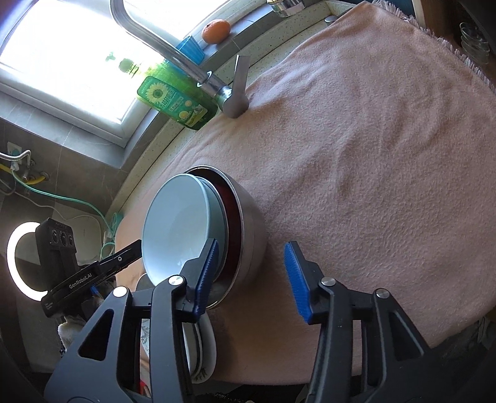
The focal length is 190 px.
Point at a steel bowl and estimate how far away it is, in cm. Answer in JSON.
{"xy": [247, 242], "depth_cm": 13.8}
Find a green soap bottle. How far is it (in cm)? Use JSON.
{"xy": [167, 90], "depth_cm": 31.0}
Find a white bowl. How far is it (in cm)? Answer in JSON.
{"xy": [185, 211], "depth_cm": 16.4}
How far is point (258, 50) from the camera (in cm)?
35.1
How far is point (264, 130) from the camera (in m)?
0.247
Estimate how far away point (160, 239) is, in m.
0.175
